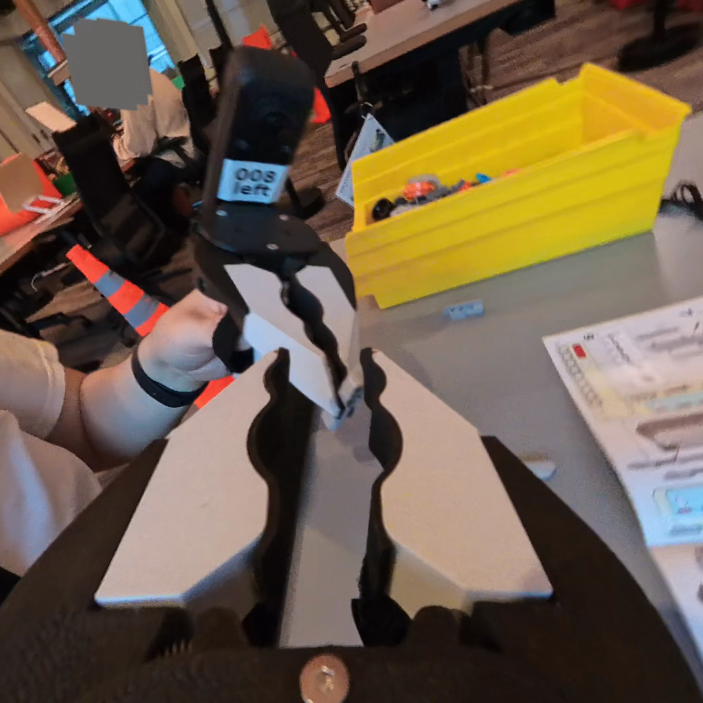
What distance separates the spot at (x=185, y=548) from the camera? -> 6.6 centimeters
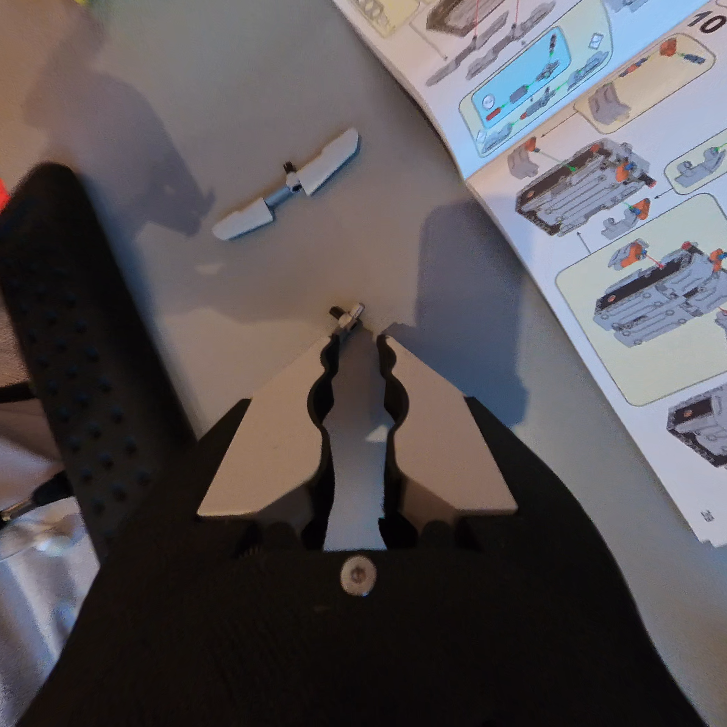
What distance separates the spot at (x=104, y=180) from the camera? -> 22.5 centimeters
